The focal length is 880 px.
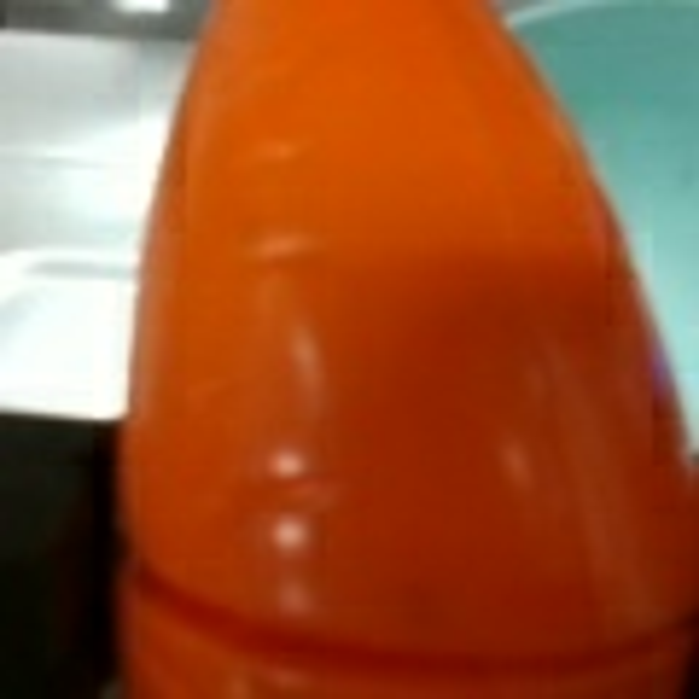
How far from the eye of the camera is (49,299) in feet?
0.622

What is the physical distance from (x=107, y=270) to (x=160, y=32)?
0.056 meters

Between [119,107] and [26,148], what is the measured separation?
0.021 meters

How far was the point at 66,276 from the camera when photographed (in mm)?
189

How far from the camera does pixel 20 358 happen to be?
191mm

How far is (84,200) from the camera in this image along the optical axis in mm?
186

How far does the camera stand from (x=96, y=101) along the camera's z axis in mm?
180

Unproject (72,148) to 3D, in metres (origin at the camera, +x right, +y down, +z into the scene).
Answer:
(-0.063, -0.047, 0.183)

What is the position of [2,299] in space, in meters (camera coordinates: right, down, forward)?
(-0.080, -0.016, 0.190)

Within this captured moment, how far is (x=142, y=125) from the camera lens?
18.2 cm

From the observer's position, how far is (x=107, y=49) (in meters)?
0.178

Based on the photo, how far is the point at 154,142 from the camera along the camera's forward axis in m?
0.182

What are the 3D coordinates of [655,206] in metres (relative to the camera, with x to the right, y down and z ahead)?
(0.056, -0.035, 0.181)

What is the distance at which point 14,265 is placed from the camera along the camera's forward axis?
0.189m
